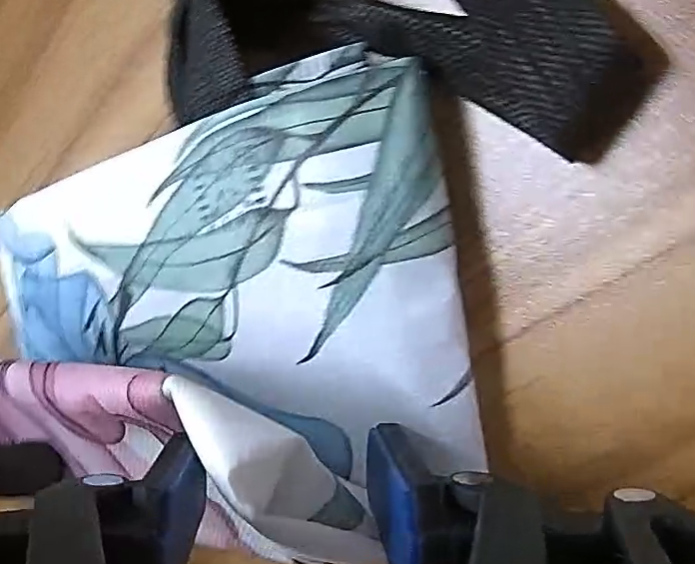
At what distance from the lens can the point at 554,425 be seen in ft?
0.455

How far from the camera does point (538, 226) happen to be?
5.40 inches

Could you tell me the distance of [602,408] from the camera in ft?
0.434

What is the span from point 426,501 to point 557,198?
64 mm

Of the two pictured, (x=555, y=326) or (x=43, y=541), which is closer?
(x=43, y=541)

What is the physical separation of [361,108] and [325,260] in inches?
1.29

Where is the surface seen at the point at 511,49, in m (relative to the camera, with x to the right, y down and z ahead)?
(0.032, -0.044, 0.134)

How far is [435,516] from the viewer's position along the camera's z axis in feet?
0.322

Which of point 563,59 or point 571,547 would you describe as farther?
point 563,59

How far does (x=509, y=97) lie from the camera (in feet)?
0.447

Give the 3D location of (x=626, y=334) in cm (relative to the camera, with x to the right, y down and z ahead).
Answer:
(5.1, 1.0, 12.9)

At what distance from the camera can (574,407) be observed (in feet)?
0.447

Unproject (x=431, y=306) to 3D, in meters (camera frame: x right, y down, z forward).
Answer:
(0.017, 0.005, 0.149)

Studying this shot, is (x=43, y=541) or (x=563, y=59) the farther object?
(x=563, y=59)

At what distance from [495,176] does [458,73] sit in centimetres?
2.2

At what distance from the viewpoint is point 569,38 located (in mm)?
125

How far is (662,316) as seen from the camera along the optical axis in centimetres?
12.4

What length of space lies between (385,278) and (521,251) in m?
0.028

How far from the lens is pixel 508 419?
0.144 m

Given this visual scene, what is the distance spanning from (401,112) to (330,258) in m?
0.034

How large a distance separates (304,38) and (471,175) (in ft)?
0.179
